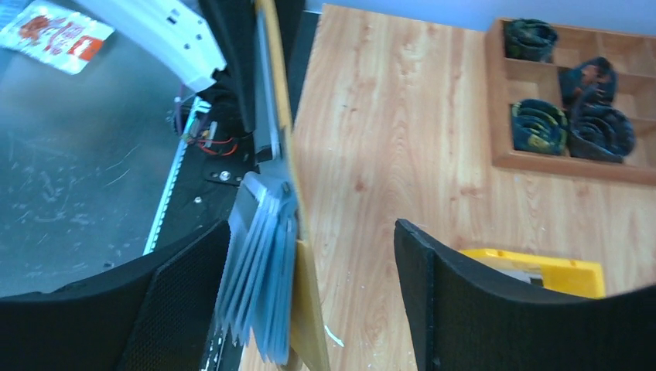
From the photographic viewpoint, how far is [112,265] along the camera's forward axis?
1.430 feet

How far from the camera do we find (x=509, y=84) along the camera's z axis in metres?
0.57

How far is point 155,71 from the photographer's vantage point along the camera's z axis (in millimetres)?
538

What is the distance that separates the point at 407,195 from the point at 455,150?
113 mm

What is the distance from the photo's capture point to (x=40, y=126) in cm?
49.7

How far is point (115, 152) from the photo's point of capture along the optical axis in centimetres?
48.9

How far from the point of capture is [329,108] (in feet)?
1.76

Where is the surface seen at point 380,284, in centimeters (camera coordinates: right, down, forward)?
(7.6, 13.6, 45.0)

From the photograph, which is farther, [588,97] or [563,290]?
[588,97]

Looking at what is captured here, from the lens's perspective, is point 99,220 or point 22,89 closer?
point 99,220

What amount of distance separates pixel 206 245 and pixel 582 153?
54.3 cm

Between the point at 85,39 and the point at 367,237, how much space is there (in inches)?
22.02

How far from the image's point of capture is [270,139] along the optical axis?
136 mm

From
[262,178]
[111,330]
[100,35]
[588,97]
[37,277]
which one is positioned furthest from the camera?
[100,35]

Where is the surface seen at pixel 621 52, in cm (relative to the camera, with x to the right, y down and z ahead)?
(53.3, -23.6, 59.4)

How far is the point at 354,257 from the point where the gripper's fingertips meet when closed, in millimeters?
325

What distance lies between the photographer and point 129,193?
46.9 cm

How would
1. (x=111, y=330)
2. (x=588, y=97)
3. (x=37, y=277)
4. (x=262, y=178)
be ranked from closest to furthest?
(x=111, y=330) < (x=262, y=178) < (x=37, y=277) < (x=588, y=97)

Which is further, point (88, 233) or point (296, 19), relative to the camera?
point (88, 233)

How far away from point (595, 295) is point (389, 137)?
328 mm

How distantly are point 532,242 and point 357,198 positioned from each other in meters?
0.26

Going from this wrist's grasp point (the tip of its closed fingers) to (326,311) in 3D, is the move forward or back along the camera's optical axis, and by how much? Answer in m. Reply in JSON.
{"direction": "forward", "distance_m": 0.286}

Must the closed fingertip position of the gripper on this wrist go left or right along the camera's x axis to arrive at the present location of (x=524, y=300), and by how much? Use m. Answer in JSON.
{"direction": "right", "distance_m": 0.042}

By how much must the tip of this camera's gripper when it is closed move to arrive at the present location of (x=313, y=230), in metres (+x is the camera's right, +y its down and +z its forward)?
(-0.010, 0.047, 0.320)

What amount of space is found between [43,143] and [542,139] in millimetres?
744

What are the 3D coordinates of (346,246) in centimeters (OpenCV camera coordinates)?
(3.1, 8.7, 46.5)

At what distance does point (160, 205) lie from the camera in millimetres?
466
